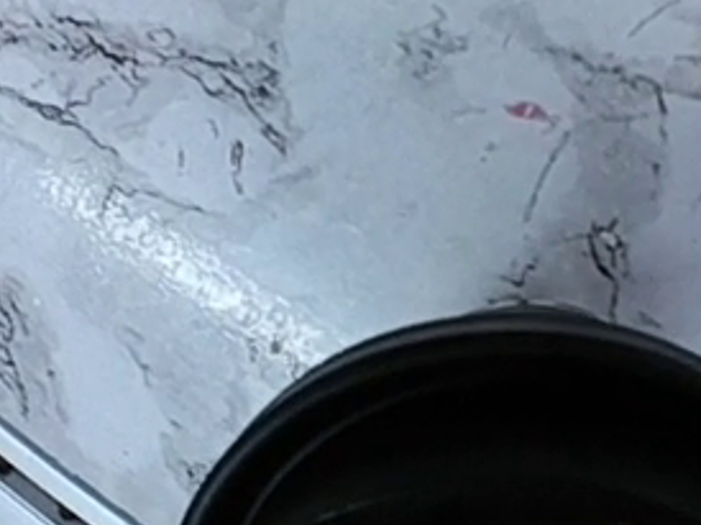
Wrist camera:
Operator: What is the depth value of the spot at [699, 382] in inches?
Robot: 3.4 inches
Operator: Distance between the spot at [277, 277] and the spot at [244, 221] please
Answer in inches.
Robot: 0.6 inches
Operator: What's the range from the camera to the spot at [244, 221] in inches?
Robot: 8.4 inches
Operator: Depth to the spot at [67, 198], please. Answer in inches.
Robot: 8.8 inches
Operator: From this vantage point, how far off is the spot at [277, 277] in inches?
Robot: 8.3 inches
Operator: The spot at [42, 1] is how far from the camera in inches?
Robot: 8.6 inches
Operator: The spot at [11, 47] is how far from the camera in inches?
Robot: 8.8 inches
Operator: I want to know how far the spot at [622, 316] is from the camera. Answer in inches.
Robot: 7.6 inches
